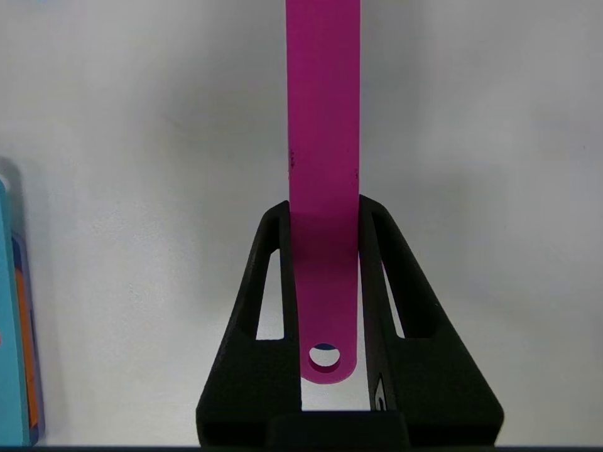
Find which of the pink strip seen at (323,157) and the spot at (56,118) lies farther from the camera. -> The spot at (56,118)
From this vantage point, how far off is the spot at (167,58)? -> Approx. 5.5in
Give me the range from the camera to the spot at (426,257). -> Approx. 6.0in
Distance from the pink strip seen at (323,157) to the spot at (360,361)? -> Approx. 3.3in
